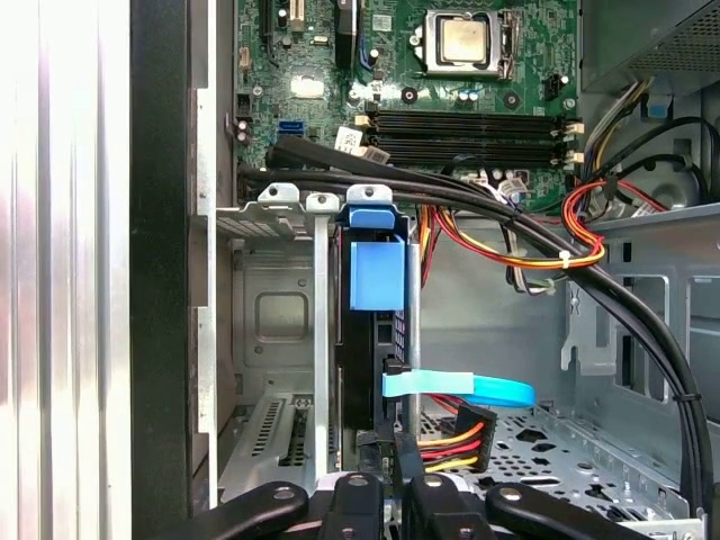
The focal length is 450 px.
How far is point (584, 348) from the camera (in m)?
0.281
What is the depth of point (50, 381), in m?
0.311
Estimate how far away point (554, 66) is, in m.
0.323
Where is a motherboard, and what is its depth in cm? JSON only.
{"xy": [441, 81], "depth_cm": 31.5}
